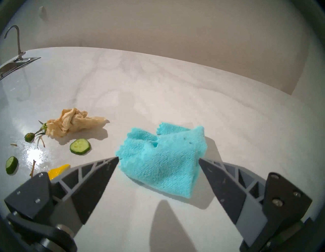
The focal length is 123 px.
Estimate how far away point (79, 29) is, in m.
0.765
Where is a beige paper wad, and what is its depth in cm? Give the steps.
Location: (73, 121)
Edges: (70, 108), (77, 131)
Size in the image = √((77 - 70)² + (131 - 108)²) = 24 px
Real size ≈ 3.9 cm
Distance from the camera = focal length × real size / size in the image = 123 × 3.9 / 24 = 20.0 cm
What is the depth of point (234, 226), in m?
0.118
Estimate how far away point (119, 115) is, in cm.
24.5
